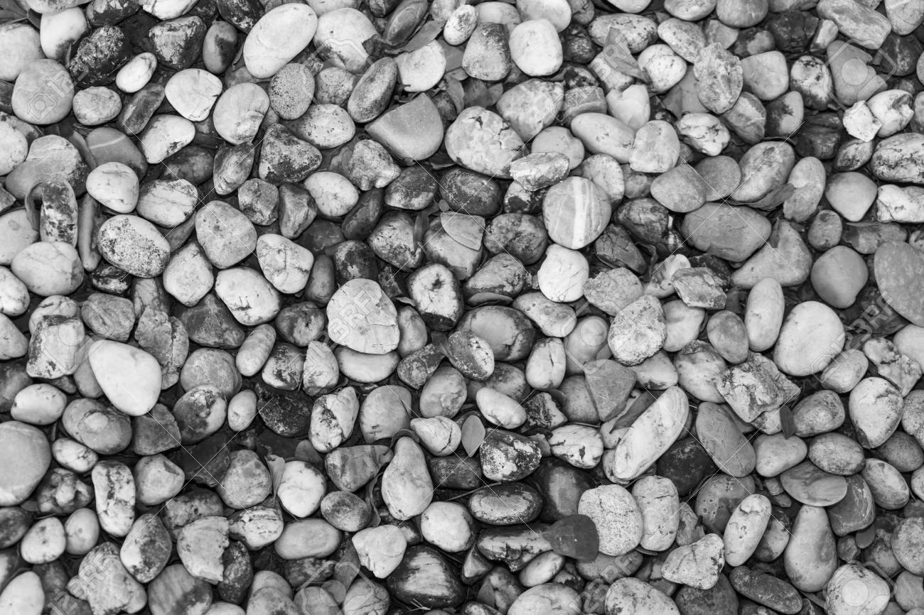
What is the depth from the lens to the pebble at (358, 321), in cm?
120.0
